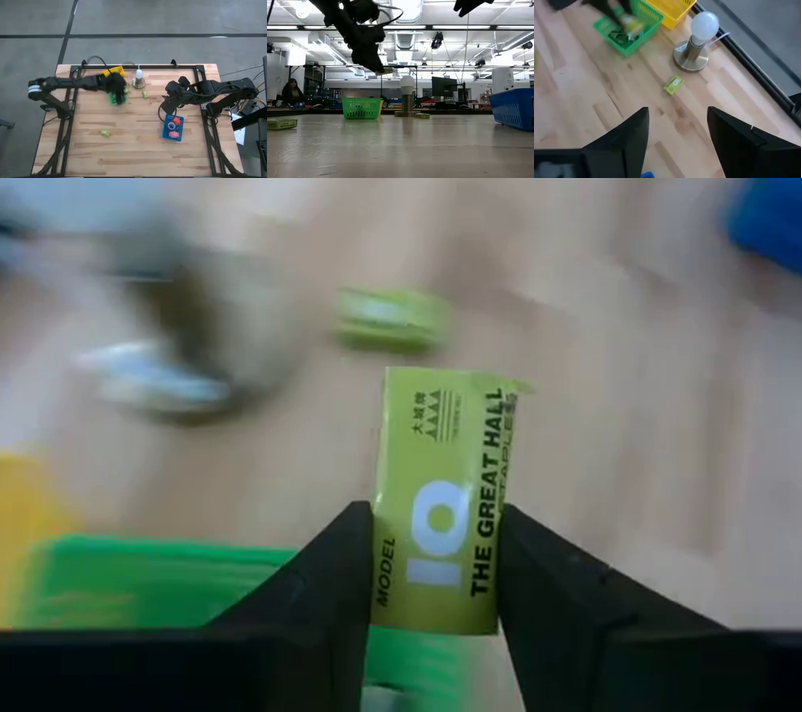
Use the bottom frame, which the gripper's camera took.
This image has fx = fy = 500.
Operator: Before grasping the small green printed box at <447, 505>, what lateral and vertical alignment move is needed in millimeters? Answer in a sentence.
Robot: Relative to where the gripper currently aims, the small green printed box at <447, 505> lies 2 mm to the right and 11 mm up.
Operator: In the wrist camera image, what side-to-side and up-down translation aligns the tool tip with the green basket at <154, 597> in millimeters? Answer in a sentence.
Robot: In the plane perpendicular to the gripper's axis, the tool must move to align with the green basket at <154, 597> by 107 mm to the left and 77 mm down.
Operator: How far must you still advance to be level with the green basket at <154, 597> in millimeters? Answer in a sentence.
Robot: The along-axis distance from the fingertips to the green basket at <154, 597> works out to 74 mm.
